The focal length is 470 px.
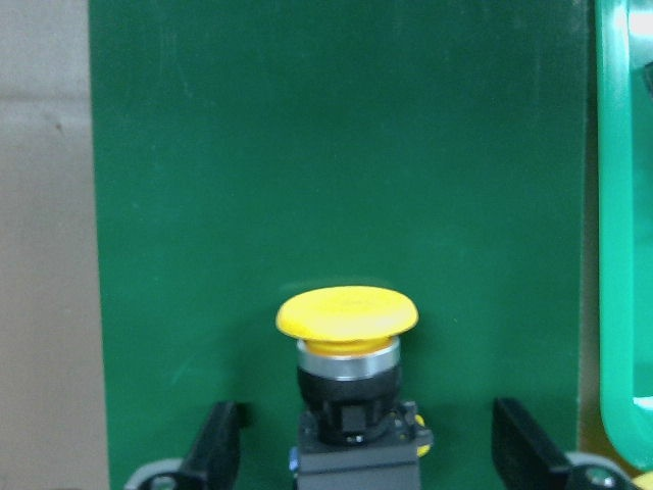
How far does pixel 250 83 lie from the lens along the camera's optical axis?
138mm

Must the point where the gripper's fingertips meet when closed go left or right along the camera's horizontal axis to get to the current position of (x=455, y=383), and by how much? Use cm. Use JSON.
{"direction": "right", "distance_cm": 2.8}

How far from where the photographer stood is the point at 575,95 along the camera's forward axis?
0.473ft

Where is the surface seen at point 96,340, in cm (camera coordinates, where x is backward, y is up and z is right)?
(-21.2, -4.4, -10.6)

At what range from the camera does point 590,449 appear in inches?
8.77

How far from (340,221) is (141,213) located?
0.192 feet

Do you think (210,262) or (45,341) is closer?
(210,262)

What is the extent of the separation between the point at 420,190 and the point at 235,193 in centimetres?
5.6

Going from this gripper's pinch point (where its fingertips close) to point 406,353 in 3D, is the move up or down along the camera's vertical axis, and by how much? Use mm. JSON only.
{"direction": "up", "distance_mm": 25}

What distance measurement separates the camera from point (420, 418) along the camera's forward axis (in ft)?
0.479

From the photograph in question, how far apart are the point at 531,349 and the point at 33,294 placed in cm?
20.5

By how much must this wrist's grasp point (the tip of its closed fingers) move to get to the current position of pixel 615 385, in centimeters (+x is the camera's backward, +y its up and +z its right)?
(-3.8, 0.0, 10.8)

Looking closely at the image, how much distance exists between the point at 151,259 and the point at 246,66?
0.063m

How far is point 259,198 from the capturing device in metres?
0.140

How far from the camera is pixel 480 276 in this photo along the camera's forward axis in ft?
0.479

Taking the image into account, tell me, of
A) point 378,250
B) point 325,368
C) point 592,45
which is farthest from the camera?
point 592,45

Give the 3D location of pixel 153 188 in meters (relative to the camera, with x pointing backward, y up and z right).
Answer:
(-0.138, 0.016, -0.052)

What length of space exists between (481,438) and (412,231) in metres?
0.070

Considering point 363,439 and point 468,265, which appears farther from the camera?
point 468,265

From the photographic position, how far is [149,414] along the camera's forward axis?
142 mm

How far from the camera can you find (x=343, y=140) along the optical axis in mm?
141

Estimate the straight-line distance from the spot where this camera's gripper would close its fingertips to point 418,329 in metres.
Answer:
0.039

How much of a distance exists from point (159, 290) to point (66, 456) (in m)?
0.133

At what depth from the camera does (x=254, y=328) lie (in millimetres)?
142

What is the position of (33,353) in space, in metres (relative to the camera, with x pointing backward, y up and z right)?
(-0.211, -0.050, -0.135)

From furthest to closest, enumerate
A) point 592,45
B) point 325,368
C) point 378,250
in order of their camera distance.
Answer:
1. point 592,45
2. point 378,250
3. point 325,368
